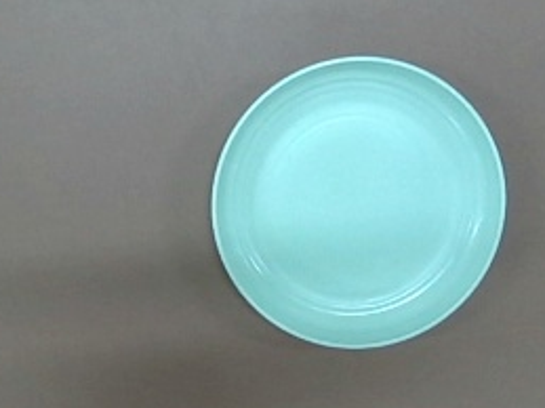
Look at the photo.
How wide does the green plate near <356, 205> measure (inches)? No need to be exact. around 8 in
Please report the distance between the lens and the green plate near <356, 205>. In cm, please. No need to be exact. around 57 cm
